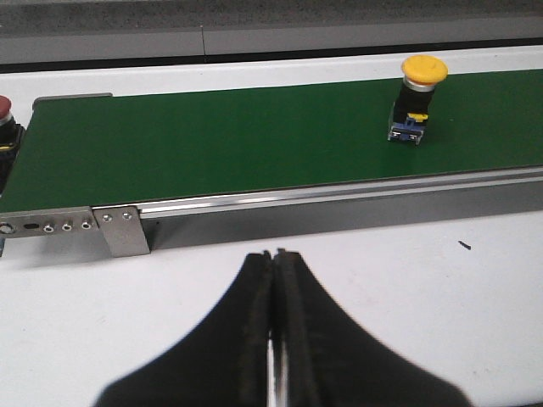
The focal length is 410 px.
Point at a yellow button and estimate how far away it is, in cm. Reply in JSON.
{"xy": [425, 69], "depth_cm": 35.5}
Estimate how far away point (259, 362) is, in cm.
6.9
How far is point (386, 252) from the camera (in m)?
0.393
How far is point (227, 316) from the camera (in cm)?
8.3
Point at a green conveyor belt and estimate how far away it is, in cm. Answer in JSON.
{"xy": [93, 152], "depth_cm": 37.7}
